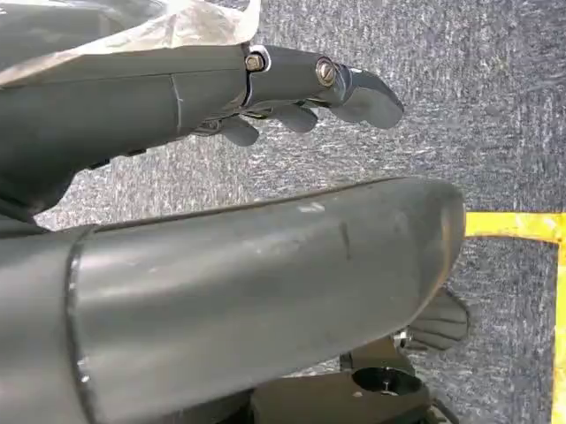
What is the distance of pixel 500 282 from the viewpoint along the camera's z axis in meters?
0.544

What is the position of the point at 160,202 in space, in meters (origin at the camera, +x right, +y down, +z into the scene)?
(-0.296, -0.022, 0.928)

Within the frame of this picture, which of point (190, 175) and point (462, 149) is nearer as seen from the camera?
point (462, 149)

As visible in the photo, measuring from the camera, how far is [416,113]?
2.044 feet

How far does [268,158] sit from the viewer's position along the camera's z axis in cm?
76.1

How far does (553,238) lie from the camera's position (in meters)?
0.514

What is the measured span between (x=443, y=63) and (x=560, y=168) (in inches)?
9.44

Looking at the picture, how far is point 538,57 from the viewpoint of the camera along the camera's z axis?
0.537m

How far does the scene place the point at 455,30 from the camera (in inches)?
23.58

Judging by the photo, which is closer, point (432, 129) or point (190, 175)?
point (432, 129)

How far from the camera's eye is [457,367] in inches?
22.26

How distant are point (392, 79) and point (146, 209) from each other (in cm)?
65.3

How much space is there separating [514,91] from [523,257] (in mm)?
247

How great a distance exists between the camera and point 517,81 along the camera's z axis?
54.9 cm

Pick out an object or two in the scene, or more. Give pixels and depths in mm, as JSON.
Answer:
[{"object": "carpet", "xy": [490, 106], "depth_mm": 565}]

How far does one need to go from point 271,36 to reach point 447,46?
1.131 ft

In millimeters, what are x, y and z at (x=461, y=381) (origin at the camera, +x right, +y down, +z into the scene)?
(271, 258, 561)
